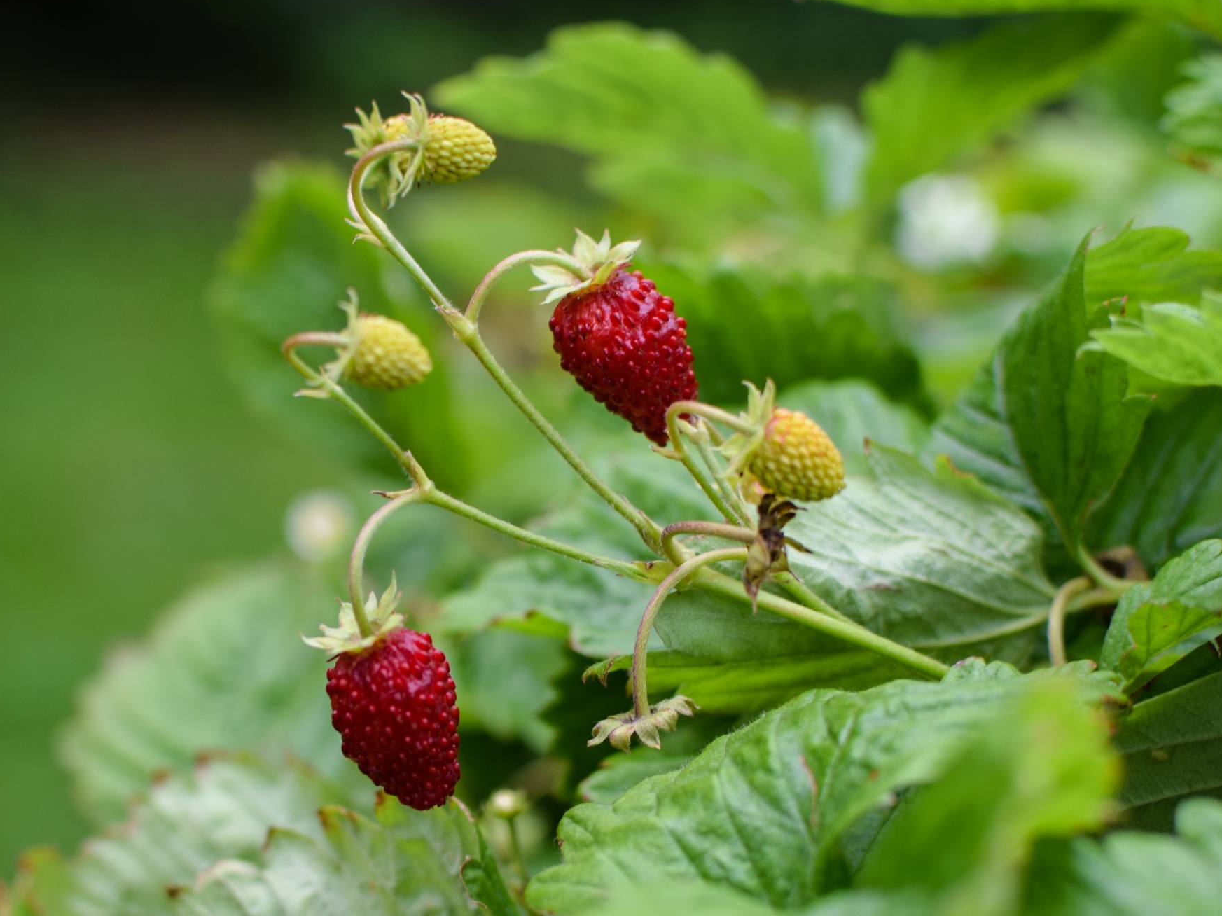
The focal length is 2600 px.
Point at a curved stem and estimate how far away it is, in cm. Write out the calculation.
Location: (483, 349)
Endpoints: (349, 177), (655, 551)
Span in the image = √((655 - 349)² + (551 - 177)²) = 483 px
Actual span ≈ 3.9 cm
Distance from the camera = focal length × actual span / span in the image = 2600 × 3.9 / 483 = 21.0 cm
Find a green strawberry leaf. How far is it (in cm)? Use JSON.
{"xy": [897, 870], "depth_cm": 17.7}
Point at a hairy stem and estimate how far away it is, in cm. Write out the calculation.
Location: (830, 627)
Endpoints: (693, 576), (949, 670)
Span in the image = √((949 - 693)² + (670 - 576)²) = 273 px
Actual span ≈ 2.2 cm
Distance from the camera = focal length × actual span / span in the image = 2600 × 2.2 / 273 = 21.0 cm
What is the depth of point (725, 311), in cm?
26.4
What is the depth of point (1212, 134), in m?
0.258
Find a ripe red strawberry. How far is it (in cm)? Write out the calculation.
Location: (620, 335)
Endpoints: (575, 238), (666, 442)
Span in the image = √((666 - 575)² + (442 - 238)²) = 223 px
Actual span ≈ 1.8 cm
Distance from the camera = focal length × actual span / span in the image = 2600 × 1.8 / 223 = 21.0 cm
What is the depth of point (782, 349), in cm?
26.6
